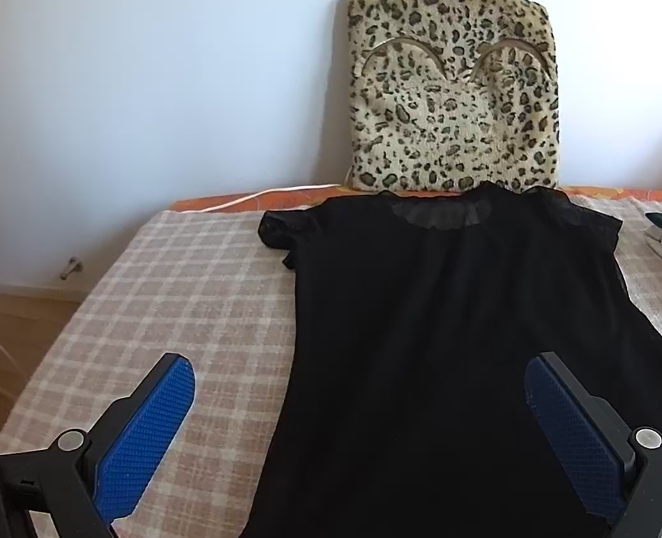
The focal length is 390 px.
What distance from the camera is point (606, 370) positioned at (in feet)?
1.009

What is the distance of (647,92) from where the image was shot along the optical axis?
0.565 m

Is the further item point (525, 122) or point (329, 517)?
point (525, 122)

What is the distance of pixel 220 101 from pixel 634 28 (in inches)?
33.24

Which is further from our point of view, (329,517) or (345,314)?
(345,314)

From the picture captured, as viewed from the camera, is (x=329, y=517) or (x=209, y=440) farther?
(x=209, y=440)

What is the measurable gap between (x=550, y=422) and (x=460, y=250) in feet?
1.329

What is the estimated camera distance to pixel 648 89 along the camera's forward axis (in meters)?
0.561

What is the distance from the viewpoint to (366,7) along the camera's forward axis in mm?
526

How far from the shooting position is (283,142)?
71.6cm

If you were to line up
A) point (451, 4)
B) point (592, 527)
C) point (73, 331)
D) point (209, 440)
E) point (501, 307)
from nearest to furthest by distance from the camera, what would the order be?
point (592, 527), point (209, 440), point (501, 307), point (73, 331), point (451, 4)

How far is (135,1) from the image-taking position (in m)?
0.546

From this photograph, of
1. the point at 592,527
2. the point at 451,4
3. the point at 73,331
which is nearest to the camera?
the point at 592,527

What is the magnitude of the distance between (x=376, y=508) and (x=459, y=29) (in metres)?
0.651

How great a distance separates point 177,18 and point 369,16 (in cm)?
35.2

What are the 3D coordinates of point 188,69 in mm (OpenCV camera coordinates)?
(-273, -364, 633)

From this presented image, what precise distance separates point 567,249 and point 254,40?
605mm

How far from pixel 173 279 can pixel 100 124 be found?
18.28 inches

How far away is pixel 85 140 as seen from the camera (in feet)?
2.385

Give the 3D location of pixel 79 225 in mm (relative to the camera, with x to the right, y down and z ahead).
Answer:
(-656, -100, 867)

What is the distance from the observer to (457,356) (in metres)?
0.359

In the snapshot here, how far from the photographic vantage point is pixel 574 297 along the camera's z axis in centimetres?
38.9

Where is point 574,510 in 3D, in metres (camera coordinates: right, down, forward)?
(0.181, 0.192, 0.218)
